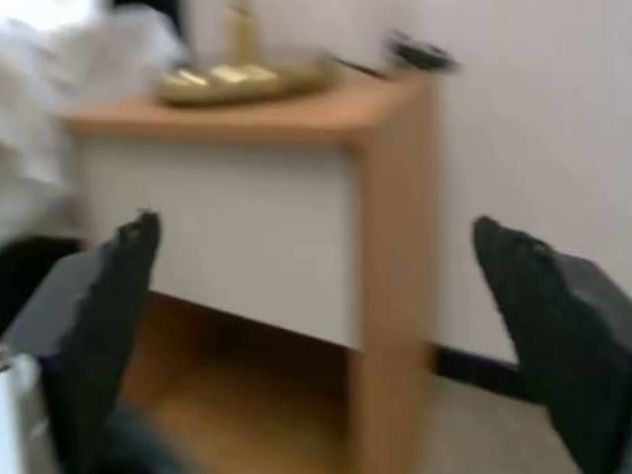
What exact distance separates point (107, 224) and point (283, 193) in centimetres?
25.2

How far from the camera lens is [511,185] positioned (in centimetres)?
70.1

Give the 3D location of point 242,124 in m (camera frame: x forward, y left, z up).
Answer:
(0.378, 0.065, 0.073)

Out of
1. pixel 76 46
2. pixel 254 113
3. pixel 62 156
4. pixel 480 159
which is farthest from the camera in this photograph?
pixel 480 159

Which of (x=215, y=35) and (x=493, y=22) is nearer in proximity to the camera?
(x=493, y=22)

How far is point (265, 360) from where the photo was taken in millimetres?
780

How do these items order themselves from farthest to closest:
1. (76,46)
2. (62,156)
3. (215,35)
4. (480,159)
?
(215,35), (480,159), (76,46), (62,156)

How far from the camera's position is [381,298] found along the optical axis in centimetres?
44.4

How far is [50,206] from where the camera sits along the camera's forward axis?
510 millimetres

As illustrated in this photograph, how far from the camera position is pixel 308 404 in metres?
0.685

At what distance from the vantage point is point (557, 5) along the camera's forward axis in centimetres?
61.8

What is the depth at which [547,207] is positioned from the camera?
0.688 metres

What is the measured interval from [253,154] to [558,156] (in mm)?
494

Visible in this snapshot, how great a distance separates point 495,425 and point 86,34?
2.585 feet

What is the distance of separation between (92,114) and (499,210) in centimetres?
59.6

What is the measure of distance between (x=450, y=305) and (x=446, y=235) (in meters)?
0.098

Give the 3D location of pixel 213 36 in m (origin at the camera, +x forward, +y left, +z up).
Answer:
(0.836, 0.200, 0.292)

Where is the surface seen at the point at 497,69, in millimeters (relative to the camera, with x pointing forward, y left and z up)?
(667, -266, 185)

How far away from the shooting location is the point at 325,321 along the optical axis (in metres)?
0.414

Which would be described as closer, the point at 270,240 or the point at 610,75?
the point at 270,240

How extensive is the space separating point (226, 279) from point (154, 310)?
28.6cm

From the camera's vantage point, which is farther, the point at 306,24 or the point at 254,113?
the point at 306,24

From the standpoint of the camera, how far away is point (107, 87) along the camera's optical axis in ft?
2.186
